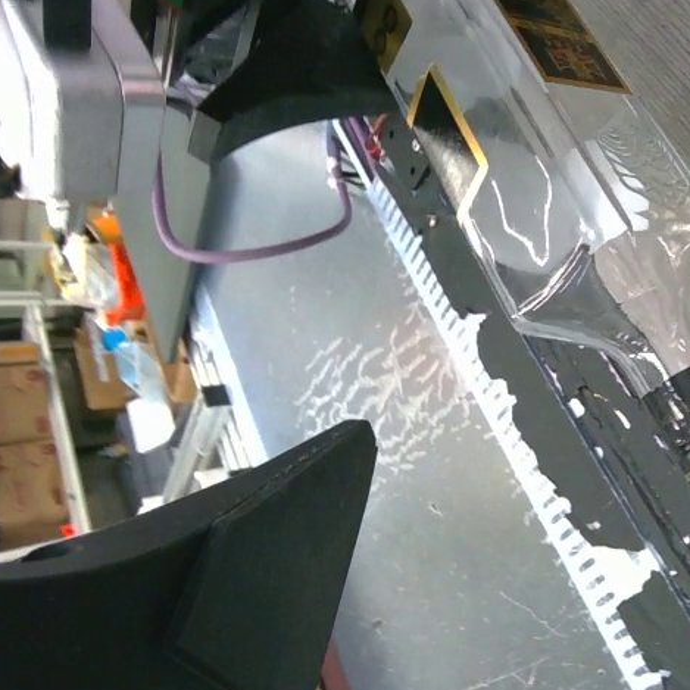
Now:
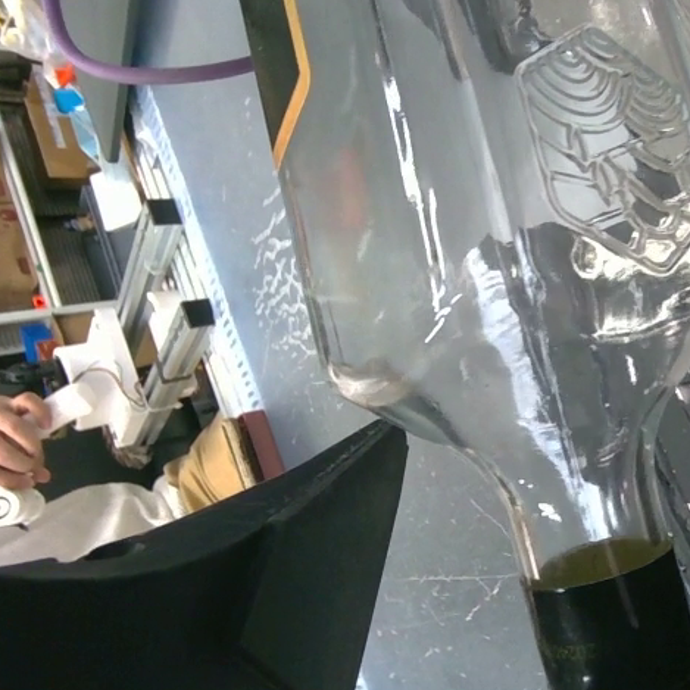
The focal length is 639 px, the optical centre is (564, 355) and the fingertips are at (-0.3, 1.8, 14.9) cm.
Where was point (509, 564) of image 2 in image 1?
[543, 648]
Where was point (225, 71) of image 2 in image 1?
[289, 248]
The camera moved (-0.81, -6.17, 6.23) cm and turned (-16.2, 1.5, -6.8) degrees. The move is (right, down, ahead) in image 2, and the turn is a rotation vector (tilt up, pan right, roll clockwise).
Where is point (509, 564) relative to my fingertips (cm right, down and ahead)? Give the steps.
Same point in image 1: (543, 648)
Lens distortion: small
With the camera's turn undone = (543, 648) rotated by (16.2, -1.5, 6.8) degrees = (507, 445)
Disparity in y = 445 − 564 = -119 px
Pixels from centre = 445 − 355 = 90 px
Depth = (focal length × move down − pixels from centre × move ahead) / disparity = (639 × (-6.17) − 90 × 6.23) / (-119) = (-3942.63 − 560.7) / (-119) = -4503.33 / (-119) = 37.8 cm
Right of the camera = (x − centre x) × depth / focal length = (509 − 564) × 37.8 / 639 = -3.3 cm
Down from the camera = (y − centre y) × depth / focal length = (564 − 355) × 37.8 / 639 = 12.4 cm
Offset = (right, down, depth) − fingertips = (-3.3, 12.4, 37.8) − (-0.3, 1.8, 14.9) = (-3.0, 10.6, 22.9) cm
Between the fingers? no
